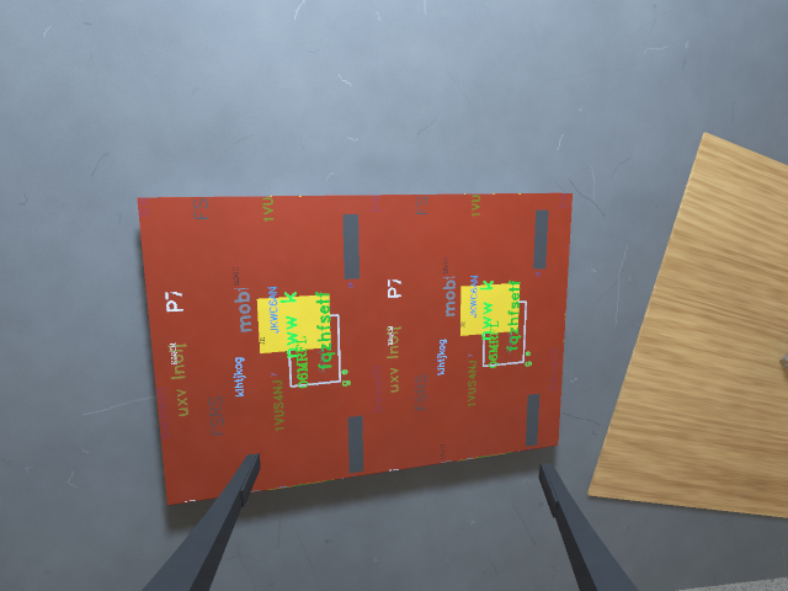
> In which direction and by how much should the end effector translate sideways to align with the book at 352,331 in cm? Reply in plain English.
3 centimeters to the left, more or less.
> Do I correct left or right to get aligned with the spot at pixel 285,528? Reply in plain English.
Pretty sure it's left.
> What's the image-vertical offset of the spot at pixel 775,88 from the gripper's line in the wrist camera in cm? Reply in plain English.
A correction of 14 centimeters up.
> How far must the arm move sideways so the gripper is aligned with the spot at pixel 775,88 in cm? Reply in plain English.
Looks like 24 centimeters to the right.
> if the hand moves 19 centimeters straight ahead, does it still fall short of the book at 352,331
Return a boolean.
False
